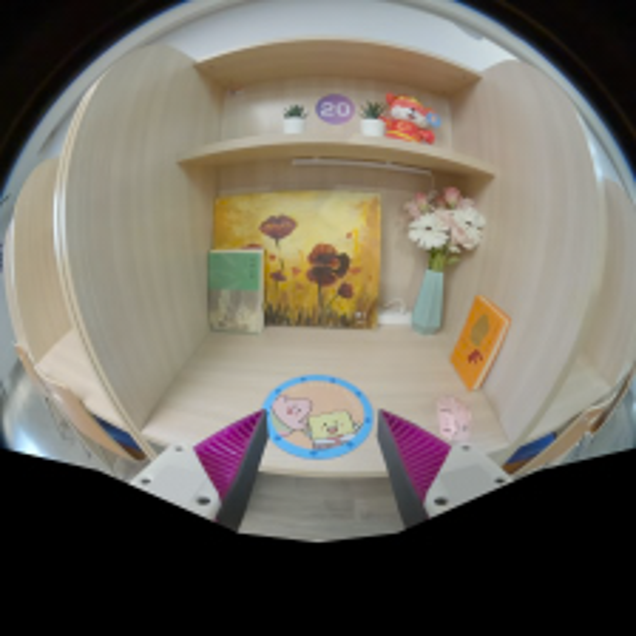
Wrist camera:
Query: Where in the image do you see a flower painting, and how far from the camera (in cm)?
Result: 296,256, 69.2 cm
Query: What's the depth of point 438,370 in this frame? Report lengths in cm. Reply in plain English.
Result: Looking through the camera, point 438,370 is about 56.7 cm away.
Query: How far are the pale desk at 200,398 and point 262,137 from each other? Report lengths in cm. Reply in plain English.
Result: Going straight from the pale desk at 200,398 to point 262,137 covers 56.7 cm.
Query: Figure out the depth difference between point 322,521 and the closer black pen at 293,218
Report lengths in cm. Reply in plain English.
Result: I don't see any black pen in this image.
Query: the depth at point 393,188? Report lengths in cm. Reply in plain English.
Result: The distance between the camera and point 393,188 comes out to 65.0 cm.
Query: Guess how far the orange card is from the lens. Report lengths in cm. Reply in plain English.
Result: The camera sees the orange card at a depth of 47.6 cm.
